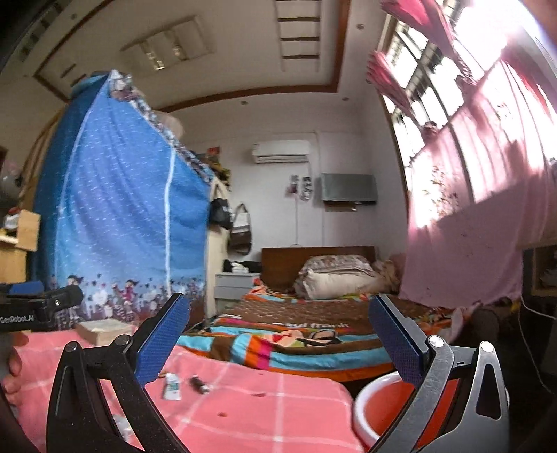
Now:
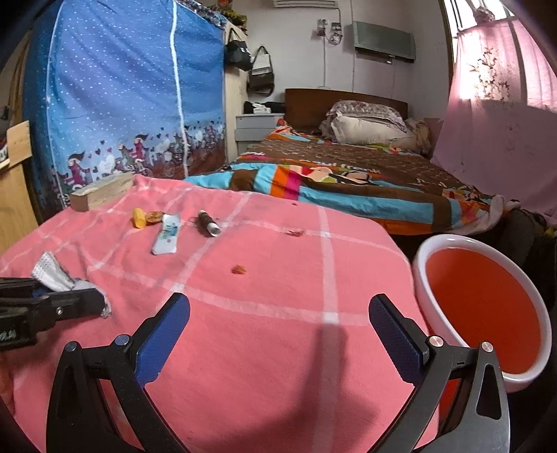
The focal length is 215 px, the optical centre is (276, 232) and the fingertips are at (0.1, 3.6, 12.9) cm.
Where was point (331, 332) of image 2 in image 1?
[278, 445]
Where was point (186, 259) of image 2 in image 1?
[188, 405]
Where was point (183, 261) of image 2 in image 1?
[187, 406]
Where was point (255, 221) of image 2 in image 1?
[233, 386]
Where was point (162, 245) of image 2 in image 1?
[170, 394]
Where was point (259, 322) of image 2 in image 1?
[236, 440]
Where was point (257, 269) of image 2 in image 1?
[235, 415]
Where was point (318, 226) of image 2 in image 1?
[276, 389]
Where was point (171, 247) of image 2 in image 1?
[176, 397]
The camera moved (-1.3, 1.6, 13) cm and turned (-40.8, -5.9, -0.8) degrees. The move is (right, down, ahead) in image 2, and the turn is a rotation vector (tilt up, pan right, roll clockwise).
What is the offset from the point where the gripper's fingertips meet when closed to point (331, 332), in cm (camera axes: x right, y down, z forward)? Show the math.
Same point in image 1: (278, 445)
Lens distortion: too large to triangulate
Depth ≈ 11.7 cm
Right of the camera ≈ 3.4 cm
Down from the camera ≈ 6.0 cm
From the fingertips = (right, down, depth) − fingertips = (3.4, 6.0, 11.7) − (0.1, 3.6, 12.9) = (3.3, 2.4, -1.2) cm
If I closed now, would that point be between the fingertips? no
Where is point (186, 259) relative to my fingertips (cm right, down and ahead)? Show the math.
Same point in image 1: (188, 405)
Lens distortion: too large to triangulate
Depth ≈ 16.6 cm
Right of the camera ≈ -7.5 cm
Down from the camera ≈ 2.2 cm
From the fingertips = (right, down, depth) − fingertips = (-7.5, 2.2, 16.6) − (0.1, 3.6, 12.9) = (-7.6, -1.4, 3.7) cm
If I closed now, would that point be between the fingertips? no
